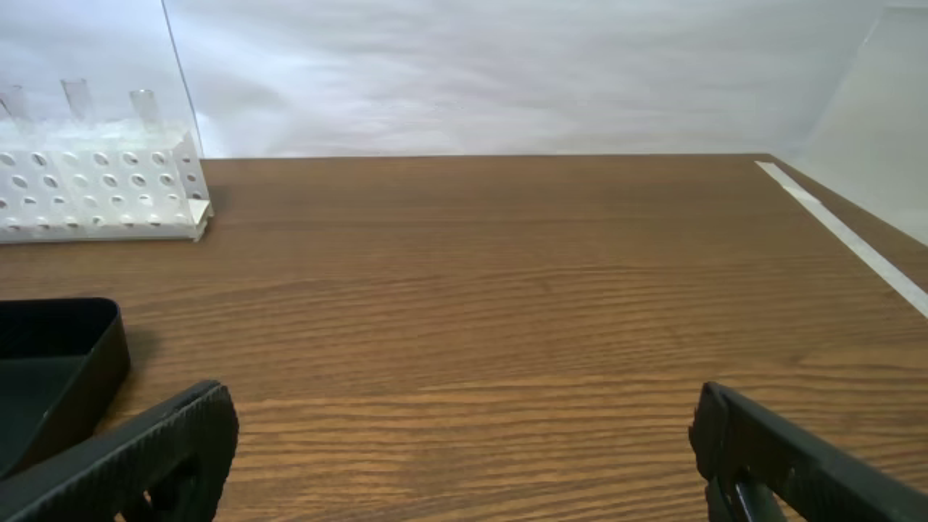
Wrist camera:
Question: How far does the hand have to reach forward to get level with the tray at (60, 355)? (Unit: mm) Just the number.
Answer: 137

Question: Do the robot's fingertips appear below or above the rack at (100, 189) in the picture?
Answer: below

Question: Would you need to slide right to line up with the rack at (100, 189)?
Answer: no

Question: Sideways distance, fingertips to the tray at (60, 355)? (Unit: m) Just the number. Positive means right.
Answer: -0.272

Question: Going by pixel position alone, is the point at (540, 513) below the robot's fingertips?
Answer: yes

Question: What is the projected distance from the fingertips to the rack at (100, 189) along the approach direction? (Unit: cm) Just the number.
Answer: 27.8

